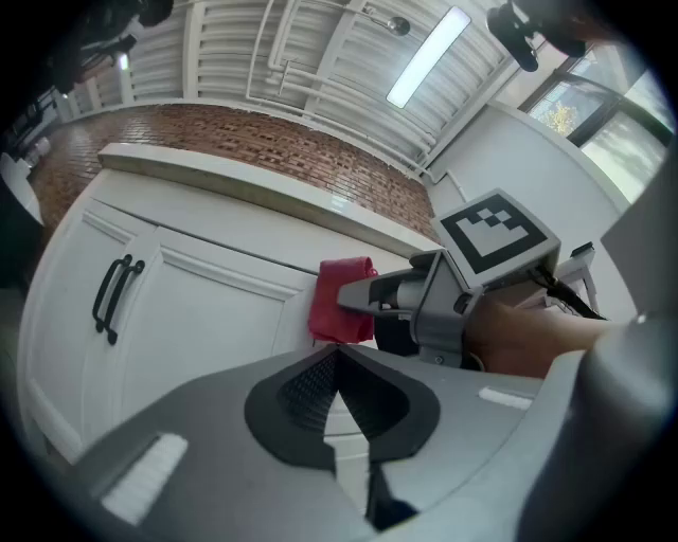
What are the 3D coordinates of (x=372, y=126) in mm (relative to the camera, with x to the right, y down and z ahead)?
(409, -1806, 1608)

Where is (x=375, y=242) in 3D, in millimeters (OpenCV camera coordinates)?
(70, -51, 309)

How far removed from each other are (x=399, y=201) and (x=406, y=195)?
0.220 metres

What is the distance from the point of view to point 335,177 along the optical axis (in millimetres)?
1156

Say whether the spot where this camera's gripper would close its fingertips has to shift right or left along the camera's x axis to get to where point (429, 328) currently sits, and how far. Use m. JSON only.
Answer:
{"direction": "right", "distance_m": 0.050}

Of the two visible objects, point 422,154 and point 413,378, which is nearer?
point 413,378

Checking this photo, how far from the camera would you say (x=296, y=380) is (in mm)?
64

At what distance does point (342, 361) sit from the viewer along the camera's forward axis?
96 millimetres

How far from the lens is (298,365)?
7.4 cm

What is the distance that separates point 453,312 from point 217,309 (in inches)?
9.58

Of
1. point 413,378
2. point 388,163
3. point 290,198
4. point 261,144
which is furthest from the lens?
point 388,163

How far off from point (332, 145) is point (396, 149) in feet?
3.449

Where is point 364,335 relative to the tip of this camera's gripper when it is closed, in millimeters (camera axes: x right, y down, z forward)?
(18, 15, 47)

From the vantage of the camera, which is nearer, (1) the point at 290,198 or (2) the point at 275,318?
(2) the point at 275,318

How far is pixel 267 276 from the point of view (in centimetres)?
21.1

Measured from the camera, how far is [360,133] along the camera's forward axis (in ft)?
4.952

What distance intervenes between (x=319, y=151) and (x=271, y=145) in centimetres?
41.7

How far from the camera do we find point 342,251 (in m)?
0.279

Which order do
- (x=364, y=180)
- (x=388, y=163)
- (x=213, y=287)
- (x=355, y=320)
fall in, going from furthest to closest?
(x=388, y=163), (x=364, y=180), (x=213, y=287), (x=355, y=320)

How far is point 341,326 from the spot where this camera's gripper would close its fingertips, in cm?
5.6

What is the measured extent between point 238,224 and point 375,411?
277 mm

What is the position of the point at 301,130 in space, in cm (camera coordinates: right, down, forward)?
(-38.9, -139.7, 129.5)

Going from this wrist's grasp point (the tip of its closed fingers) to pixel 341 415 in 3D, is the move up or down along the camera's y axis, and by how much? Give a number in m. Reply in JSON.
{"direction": "down", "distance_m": 0.145}

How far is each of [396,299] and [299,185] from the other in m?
0.239

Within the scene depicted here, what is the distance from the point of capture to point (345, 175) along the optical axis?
122.7cm

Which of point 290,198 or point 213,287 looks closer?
point 213,287

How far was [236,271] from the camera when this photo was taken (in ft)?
0.647
